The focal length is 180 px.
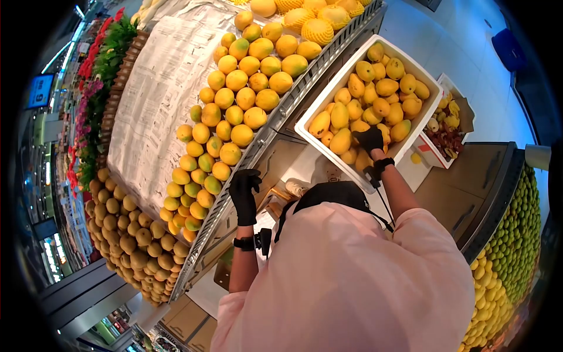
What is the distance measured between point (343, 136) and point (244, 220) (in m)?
0.454

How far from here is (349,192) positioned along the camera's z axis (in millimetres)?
515

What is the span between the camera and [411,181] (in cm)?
129.2

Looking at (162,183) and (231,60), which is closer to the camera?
(231,60)

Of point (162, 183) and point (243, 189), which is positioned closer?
point (243, 189)

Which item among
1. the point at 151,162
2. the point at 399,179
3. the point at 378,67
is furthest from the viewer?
the point at 151,162

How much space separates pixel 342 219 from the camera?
0.381 metres

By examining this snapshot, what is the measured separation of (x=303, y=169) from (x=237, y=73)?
1.136m

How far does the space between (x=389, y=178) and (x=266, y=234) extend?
1.168 ft

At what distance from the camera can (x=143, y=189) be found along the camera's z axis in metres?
0.693

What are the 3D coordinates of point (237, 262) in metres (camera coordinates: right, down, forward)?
(-0.132, 0.200, 0.418)

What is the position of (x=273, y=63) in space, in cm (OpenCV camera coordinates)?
(-4.6, -34.9, 43.9)

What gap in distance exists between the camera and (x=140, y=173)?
0.673 metres

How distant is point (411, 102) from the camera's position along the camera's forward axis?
0.506m

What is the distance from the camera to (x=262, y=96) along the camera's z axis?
47.5 centimetres

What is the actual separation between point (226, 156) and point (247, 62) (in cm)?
30.2

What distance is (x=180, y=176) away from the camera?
0.577 meters

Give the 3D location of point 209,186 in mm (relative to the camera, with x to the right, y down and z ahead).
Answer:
(-269, 8, 574)

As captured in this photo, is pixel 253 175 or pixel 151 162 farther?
pixel 151 162

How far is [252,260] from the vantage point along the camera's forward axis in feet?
1.456

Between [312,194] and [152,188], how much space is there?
75.7 cm

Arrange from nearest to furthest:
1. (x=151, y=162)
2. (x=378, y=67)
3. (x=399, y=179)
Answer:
(x=399, y=179)
(x=378, y=67)
(x=151, y=162)

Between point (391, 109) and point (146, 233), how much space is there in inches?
45.35
